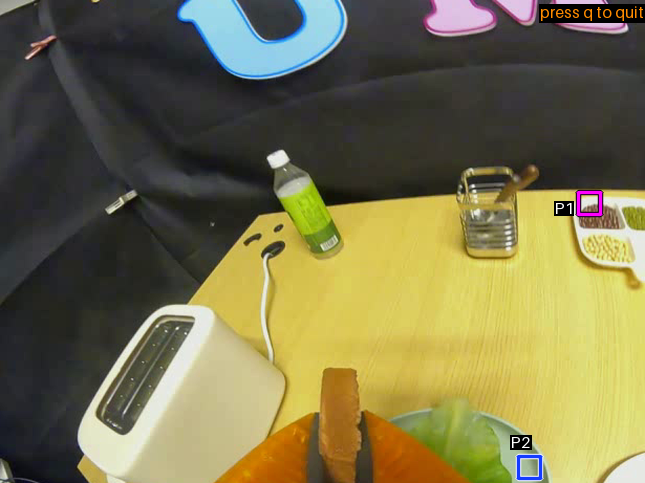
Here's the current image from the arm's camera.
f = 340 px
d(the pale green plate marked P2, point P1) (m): 0.46
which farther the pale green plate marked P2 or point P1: point P1
